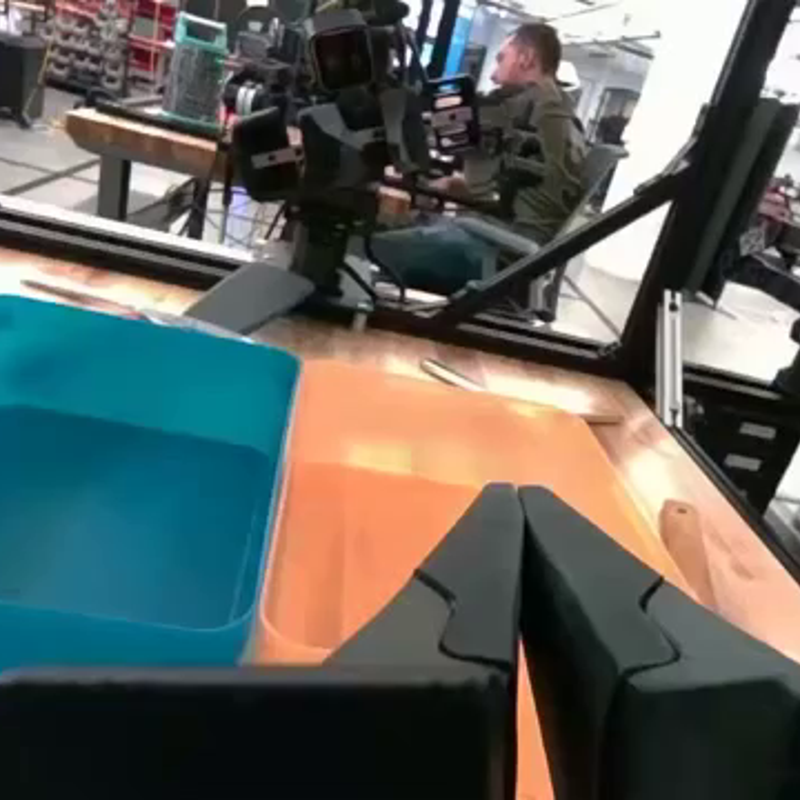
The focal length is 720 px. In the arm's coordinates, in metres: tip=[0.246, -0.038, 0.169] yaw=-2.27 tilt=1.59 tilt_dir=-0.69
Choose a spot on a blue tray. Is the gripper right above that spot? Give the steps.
Blue tray: pixel (10, 496)
Where the gripper would land: below the image
Gap right in the image ≈ -0.206 m
Gap up in the image ≈ 0.240 m
Image right, in the arm's axes = (cos(yaw), sin(yaw)) = (cos(-2.27), sin(-2.27)) = (-0.644, -0.765)
Image up, in the arm's axes = (-sin(yaw), cos(yaw)) = (0.765, -0.644)
Move = gap right * image right + gap up * image up = -0.206 * (-0.644, -0.765) + 0.240 * (0.765, -0.644) = (0.316, 0.003) m
New position = tip + move = (0.246, -0.038) + (0.316, 0.003) = (0.562, -0.035) m
Length of the move = sqrt(0.316^2 + 0.003^2) = 0.316 m
Lined up (within 0.02 m)? 0.316 >= 0.02, so no
